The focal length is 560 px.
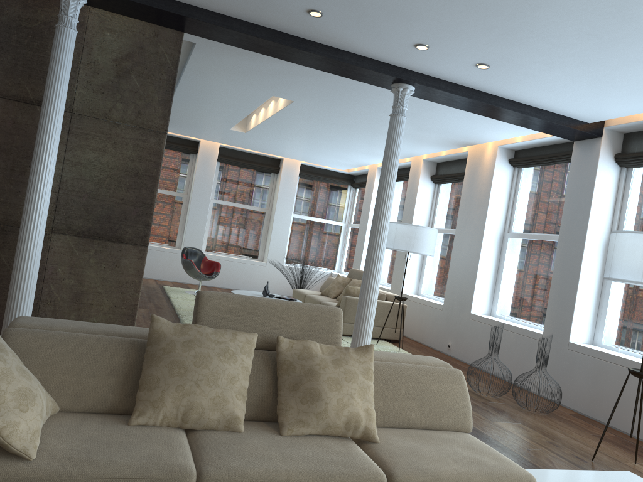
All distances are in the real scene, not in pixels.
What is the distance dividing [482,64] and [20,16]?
3789mm

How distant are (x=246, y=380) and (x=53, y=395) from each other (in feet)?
2.67

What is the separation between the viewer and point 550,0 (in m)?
3.46

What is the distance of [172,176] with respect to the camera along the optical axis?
11.8m

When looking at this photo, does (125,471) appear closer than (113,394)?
Yes

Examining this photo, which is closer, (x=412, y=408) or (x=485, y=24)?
(x=412, y=408)

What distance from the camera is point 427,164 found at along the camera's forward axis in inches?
378

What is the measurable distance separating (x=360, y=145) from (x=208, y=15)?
5006 mm

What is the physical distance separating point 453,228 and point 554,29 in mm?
5363

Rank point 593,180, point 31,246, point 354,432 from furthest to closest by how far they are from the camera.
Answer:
point 593,180
point 31,246
point 354,432

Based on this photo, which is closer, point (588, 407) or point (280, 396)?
point (280, 396)

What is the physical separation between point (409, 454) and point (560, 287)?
14.1 ft

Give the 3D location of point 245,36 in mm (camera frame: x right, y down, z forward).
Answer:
(-642, -1725, 4686)

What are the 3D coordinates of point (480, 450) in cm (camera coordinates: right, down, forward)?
(79, 103, 275)

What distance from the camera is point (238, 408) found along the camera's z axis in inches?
97.7

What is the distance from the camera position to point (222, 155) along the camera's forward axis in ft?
39.4

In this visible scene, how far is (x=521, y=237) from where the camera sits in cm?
739

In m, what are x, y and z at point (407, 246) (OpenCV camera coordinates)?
(1.14, 0.07, 7.34)

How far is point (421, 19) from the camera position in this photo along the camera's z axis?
4.03 meters

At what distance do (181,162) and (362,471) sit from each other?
1040 centimetres

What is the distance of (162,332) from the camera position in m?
2.53

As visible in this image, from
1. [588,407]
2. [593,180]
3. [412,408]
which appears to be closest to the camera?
[412,408]

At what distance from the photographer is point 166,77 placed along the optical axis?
4849 mm
